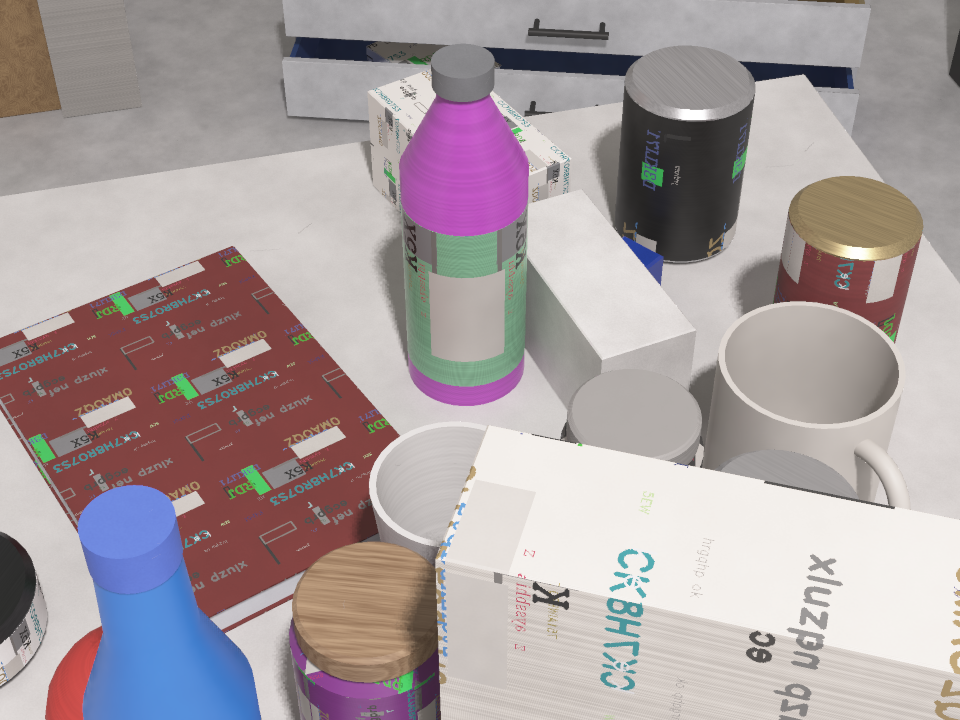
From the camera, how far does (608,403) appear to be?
0.67 meters

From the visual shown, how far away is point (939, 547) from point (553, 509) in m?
0.12

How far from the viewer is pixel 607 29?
86.67 inches

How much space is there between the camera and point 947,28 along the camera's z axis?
2.52 meters

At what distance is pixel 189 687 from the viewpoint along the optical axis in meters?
0.52

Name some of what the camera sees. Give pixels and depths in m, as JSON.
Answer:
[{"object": "block", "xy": [595, 301], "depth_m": 0.803}, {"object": "book", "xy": [203, 425], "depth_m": 0.809}]

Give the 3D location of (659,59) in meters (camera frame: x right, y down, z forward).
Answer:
(0.103, -0.173, 0.891)

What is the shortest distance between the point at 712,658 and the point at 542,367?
39.3 centimetres

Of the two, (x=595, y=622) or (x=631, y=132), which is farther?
(x=631, y=132)

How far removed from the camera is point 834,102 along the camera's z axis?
2.20 m

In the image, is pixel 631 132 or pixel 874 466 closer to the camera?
pixel 874 466

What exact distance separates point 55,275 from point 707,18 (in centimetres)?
143.9

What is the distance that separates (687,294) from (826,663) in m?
0.47

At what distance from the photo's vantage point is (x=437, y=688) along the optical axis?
609 millimetres

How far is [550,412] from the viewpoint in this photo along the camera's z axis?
83.9cm

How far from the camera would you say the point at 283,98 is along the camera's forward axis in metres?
2.38

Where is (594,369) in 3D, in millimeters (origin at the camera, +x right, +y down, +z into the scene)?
(58, 5, 785)

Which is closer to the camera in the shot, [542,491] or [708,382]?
[542,491]
